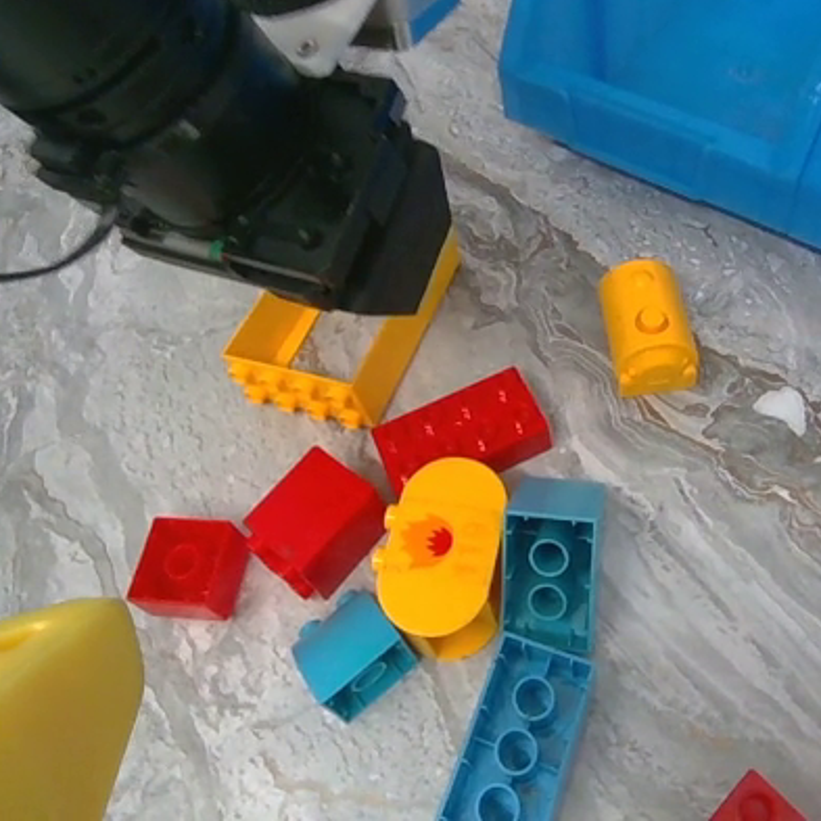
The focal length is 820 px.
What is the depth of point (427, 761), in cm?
26.5
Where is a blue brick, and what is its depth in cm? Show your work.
Pixel: (512, 769)
Opposite edges: (471, 726), (571, 759)
Size in the image = √((571 - 471)² + (759 - 726)²) = 105 px
Real size ≈ 3.1 cm
Distance from the camera = focal length · real size / size in the image = 820 · 3.1 / 105 = 24.2 cm
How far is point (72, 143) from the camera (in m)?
0.187
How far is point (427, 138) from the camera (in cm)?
44.9
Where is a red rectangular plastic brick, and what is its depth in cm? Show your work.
Pixel: (489, 423)
Opposite edges: (387, 471), (537, 406)
Size in the image = √((537 - 387)² + (471 - 406)²) = 163 px
Real size ≈ 6.2 cm
Distance from the camera = focal length · real size / size in the image = 820 · 6.2 / 163 = 31.2 cm
